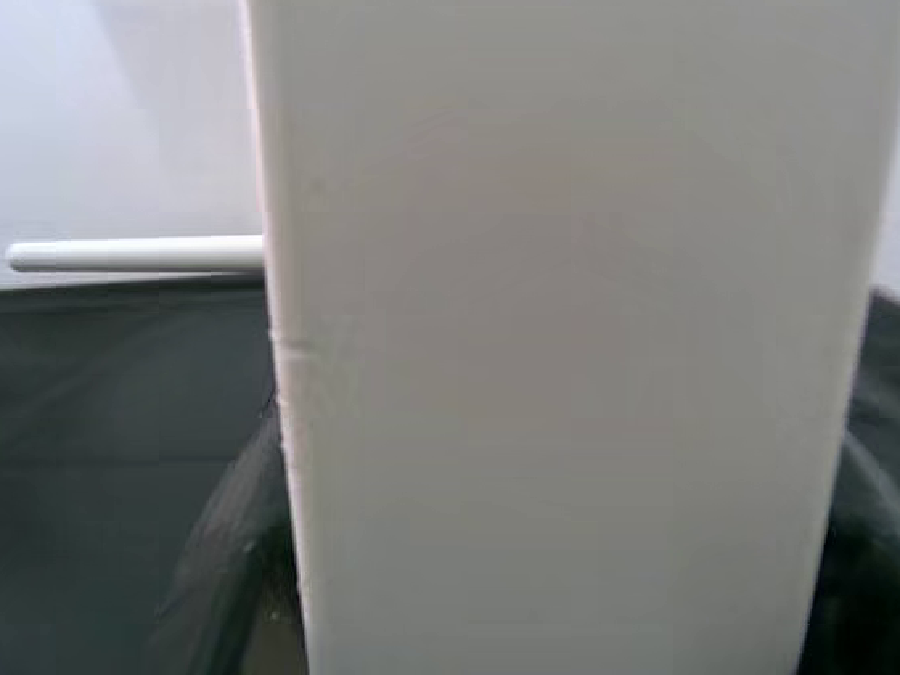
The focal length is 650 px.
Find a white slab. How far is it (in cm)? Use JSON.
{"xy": [595, 306], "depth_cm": 5.5}
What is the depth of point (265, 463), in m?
0.065
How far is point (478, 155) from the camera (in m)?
0.052
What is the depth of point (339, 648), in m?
0.061
